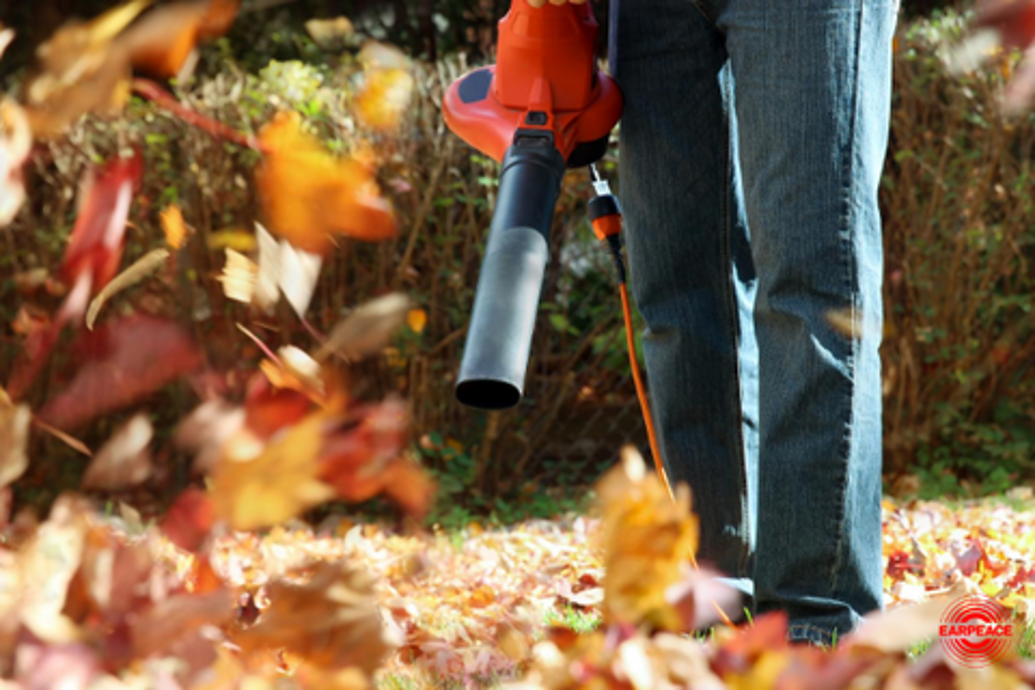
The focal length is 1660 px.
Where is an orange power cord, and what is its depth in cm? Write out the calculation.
Position in the image: (611, 236)
Opposite edges: (594, 167), (727, 624)
Size in the image = √((727 - 594)² + (624 - 167)²) = 476 px
Actual size ≈ 59.3 cm
Depth = focal length · actual size / size in the image = 1660 · 59.3 / 476 = 206.8 cm
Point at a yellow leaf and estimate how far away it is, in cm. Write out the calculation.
Position in the image: (643, 544)
Opposite edges: (630, 447), (647, 622)
Size in the image = √((647 - 630)² + (622 - 447)²) = 176 px
Actual size ≈ 12.1 cm
Depth = focal length · actual size / size in the image = 1660 · 12.1 / 176 = 114.1 cm
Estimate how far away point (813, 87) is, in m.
1.738
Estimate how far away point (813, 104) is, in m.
1.737
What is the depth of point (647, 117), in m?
2.035
